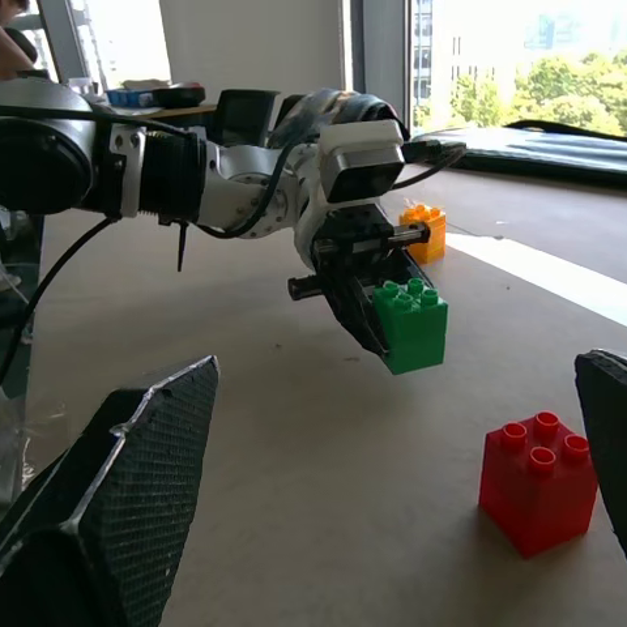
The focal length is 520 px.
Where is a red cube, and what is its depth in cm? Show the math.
Position in the image: (538, 483)
Opposite edges: (510, 422), (564, 541)
Size in the image = √((564 - 510)² + (541 - 422)²) = 131 px
Actual size ≈ 4.7 cm
Distance = focal length · actual size / size in the image = 520 · 4.7 / 131 = 18.7 cm
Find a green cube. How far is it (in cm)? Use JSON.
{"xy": [413, 324], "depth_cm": 27.0}
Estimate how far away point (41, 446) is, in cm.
25.3
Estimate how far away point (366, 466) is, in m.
0.231
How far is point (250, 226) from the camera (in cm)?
37.9
